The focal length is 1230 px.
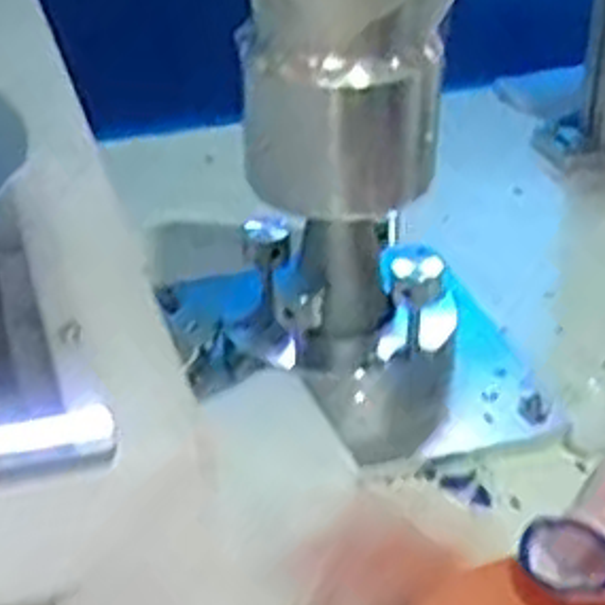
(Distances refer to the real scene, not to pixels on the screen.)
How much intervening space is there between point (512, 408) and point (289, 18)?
0.841ft

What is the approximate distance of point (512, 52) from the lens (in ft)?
3.67

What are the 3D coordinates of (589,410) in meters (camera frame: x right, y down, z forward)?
(0.163, 0.062, 0.709)

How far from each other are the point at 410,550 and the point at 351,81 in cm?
37.5

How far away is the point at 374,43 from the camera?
0.64 meters

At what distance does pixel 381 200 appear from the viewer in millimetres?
698

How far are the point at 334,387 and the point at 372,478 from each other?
69 mm

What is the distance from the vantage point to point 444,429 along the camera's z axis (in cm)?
70.9

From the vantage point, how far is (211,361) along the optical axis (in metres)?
0.74

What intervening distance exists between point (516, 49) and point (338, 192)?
0.48m

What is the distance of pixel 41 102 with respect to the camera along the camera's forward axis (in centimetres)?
65.6

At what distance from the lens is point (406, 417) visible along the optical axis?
71.1cm

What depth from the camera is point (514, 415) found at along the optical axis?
0.71 metres

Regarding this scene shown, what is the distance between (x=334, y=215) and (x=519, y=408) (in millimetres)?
154

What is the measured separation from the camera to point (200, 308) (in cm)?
78.2

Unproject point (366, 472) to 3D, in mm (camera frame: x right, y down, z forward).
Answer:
(35, 93, 673)

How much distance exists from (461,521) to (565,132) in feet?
1.42

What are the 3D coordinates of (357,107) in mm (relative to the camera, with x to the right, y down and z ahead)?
(29, -102, 664)
